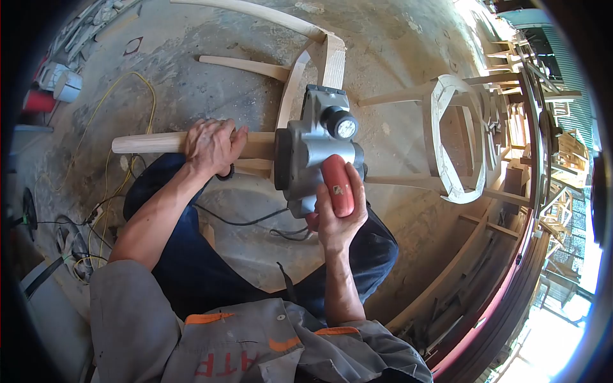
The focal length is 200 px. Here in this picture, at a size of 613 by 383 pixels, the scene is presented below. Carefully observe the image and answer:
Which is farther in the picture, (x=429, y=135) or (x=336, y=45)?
(x=429, y=135)

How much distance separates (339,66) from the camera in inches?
13.17

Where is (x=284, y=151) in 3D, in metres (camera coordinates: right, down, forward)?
(-0.039, -0.087, 0.336)

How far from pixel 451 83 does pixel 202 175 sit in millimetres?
841

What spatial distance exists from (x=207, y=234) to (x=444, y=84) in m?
1.08

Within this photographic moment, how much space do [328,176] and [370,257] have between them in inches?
12.70

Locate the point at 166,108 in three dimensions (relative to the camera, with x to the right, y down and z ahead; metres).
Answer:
(-0.602, -0.400, 0.618)

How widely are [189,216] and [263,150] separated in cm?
20.1

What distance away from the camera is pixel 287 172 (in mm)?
349

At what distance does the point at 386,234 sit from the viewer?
0.56m

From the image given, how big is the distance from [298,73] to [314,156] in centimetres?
54.5

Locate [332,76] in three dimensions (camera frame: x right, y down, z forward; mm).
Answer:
(53, -250, 336)

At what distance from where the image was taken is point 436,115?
0.48 metres

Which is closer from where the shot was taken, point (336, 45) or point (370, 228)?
point (336, 45)

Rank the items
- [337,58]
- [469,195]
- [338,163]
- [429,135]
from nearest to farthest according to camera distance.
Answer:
1. [338,163]
2. [337,58]
3. [429,135]
4. [469,195]

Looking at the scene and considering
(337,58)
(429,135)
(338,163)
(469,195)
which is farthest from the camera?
(469,195)

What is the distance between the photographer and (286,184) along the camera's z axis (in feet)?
1.18

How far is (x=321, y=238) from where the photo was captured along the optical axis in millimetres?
306

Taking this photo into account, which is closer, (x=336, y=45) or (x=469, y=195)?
(x=336, y=45)

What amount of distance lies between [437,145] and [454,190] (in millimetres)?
208

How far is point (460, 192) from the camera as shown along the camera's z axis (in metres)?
0.59

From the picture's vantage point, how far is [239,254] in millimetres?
848

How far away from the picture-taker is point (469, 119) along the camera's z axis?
779 mm
